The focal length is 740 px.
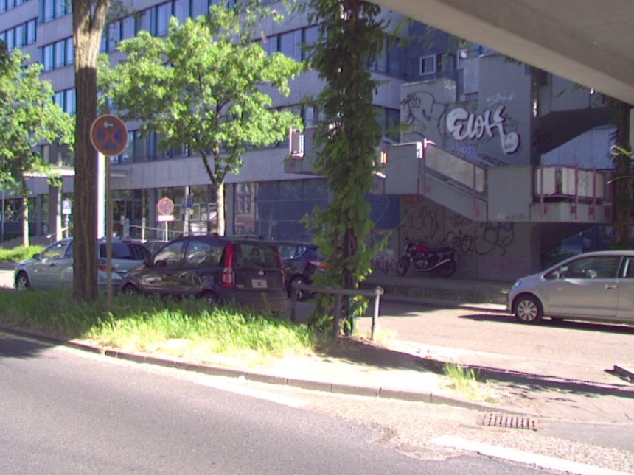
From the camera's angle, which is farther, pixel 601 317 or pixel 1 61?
pixel 1 61

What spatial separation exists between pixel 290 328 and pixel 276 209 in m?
29.1

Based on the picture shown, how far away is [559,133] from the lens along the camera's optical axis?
22.9 meters

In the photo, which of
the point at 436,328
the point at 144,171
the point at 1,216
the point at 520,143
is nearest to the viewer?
the point at 436,328

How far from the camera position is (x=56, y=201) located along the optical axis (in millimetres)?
47142

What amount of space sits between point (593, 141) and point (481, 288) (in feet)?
47.9

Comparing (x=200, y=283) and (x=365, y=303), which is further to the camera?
(x=200, y=283)

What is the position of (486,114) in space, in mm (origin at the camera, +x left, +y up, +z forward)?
(-4898, 3475, 21612)

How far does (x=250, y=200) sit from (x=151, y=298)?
2860 centimetres

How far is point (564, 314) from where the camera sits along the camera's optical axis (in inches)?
565

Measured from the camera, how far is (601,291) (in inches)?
550

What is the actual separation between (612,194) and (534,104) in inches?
139

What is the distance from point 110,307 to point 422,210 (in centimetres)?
1422

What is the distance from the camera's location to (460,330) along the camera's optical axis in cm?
1376

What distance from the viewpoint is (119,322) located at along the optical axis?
10200 mm

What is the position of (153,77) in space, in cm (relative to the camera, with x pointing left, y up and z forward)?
(542, 515, 2393)

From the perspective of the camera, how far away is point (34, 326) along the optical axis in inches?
425

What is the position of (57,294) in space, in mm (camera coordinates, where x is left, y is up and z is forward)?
(4772, -1032, 13263)

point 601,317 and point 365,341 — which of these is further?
point 601,317

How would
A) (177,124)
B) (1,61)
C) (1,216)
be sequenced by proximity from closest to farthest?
(1,61), (177,124), (1,216)

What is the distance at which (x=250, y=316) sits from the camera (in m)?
10.8

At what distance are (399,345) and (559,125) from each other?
13447mm

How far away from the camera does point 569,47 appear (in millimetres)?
13333
